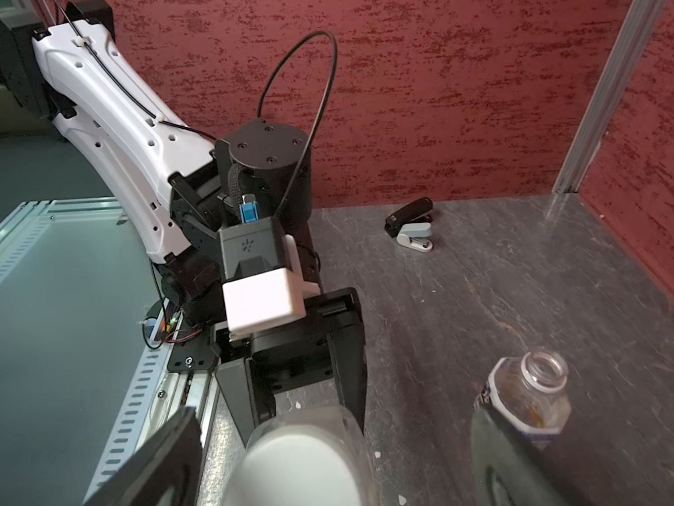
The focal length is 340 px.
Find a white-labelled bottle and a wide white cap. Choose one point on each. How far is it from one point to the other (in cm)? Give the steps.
White-labelled bottle: at (528, 397), depth: about 27.0 cm
Wide white cap: at (293, 482), depth: about 8.8 cm
Gap in the image plane: about 17.8 cm
Depth gap = 27.0 - 8.8 = 18.2 cm
Straight-line distance = sqrt(gap in the image plane^2 + depth gap^2) = sqrt(17.8^2 + 18.2^2) = 25.5 cm
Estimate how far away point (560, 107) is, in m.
0.690
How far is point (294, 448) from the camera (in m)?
0.093
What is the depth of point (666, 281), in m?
0.572
